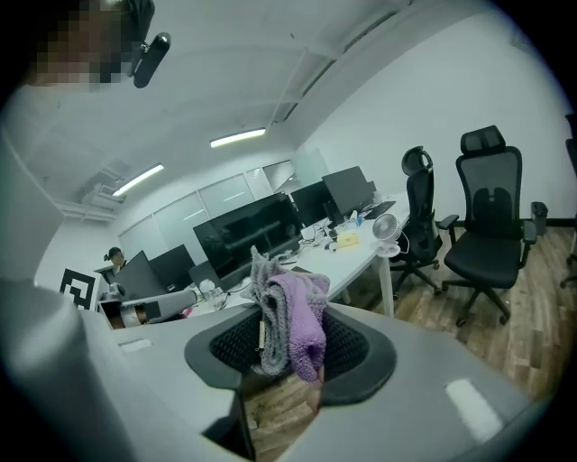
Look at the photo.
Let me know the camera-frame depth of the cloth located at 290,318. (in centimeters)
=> 8.2 centimeters.
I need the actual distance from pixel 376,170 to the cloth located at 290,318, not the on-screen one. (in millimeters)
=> 2915 millimeters.
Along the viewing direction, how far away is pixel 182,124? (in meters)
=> 2.022 meters.
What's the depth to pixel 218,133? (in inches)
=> 112.3 inches.
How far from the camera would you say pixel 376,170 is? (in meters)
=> 2.161 meters.
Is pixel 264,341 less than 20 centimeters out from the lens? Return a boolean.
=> True
